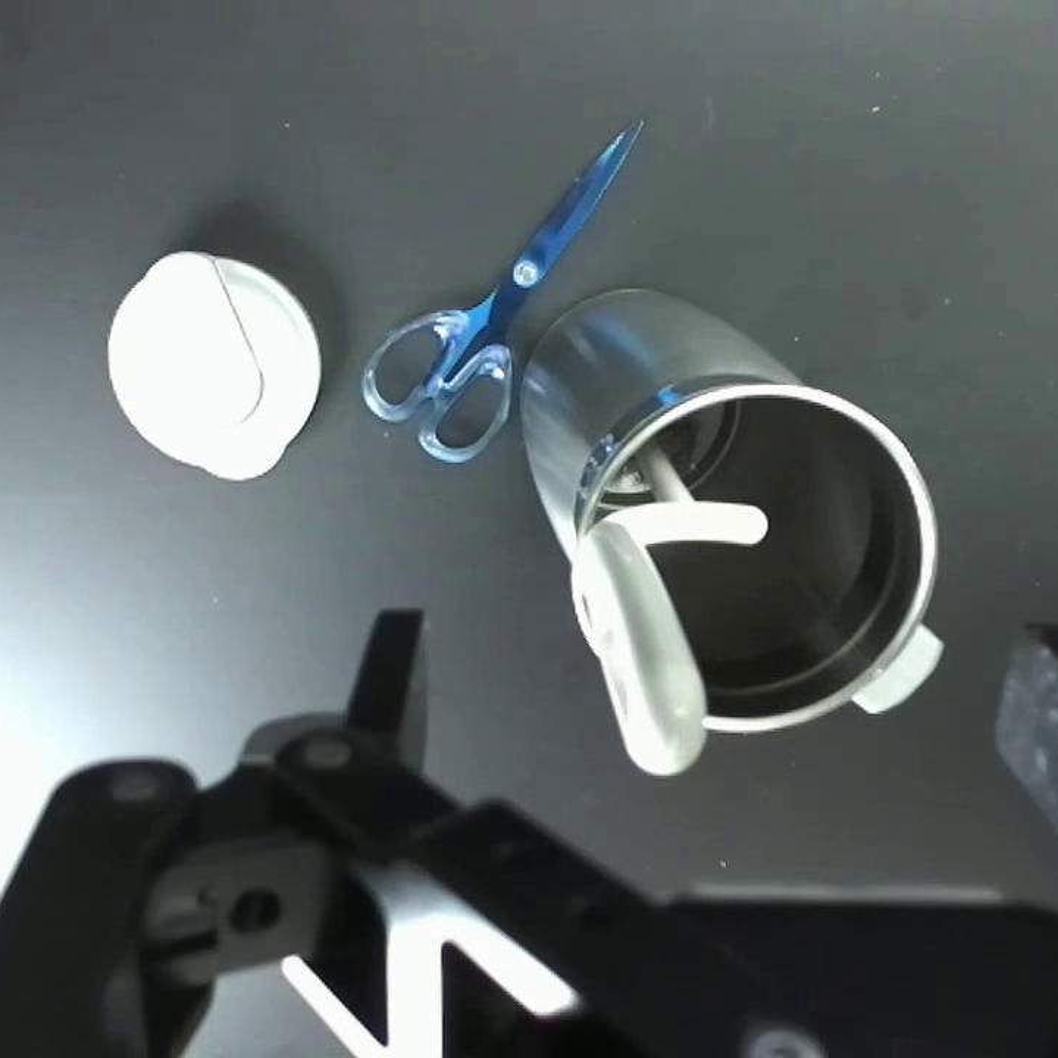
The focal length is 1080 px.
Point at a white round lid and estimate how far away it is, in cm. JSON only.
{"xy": [213, 369], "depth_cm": 45.1}
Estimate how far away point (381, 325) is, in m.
0.461
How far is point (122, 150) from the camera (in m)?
0.438
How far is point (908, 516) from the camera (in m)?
0.251
